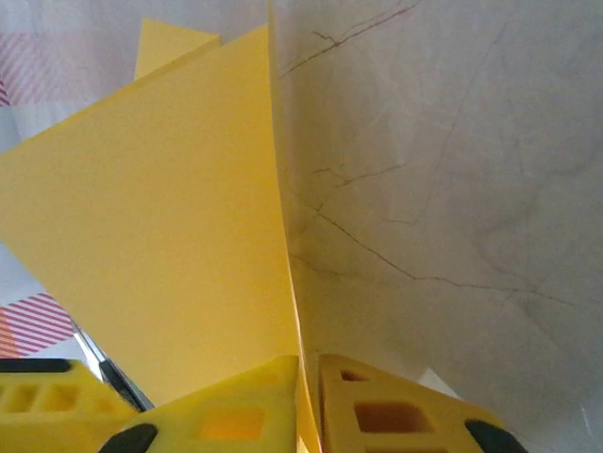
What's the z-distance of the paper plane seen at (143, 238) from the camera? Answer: Its depth is about 11.0 centimetres.
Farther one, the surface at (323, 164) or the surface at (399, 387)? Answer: The surface at (323, 164) lies farther out.
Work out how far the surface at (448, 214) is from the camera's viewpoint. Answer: Roughly 7.9 centimetres.
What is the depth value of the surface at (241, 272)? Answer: Estimated at 11.4 centimetres.
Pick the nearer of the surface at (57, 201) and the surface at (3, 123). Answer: Going with the surface at (57, 201).
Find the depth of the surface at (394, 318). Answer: 9.8 centimetres.
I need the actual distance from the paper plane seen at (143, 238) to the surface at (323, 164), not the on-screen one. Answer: Looks like 5.0 centimetres.
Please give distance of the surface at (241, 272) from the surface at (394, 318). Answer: Estimated: 4.2 centimetres.
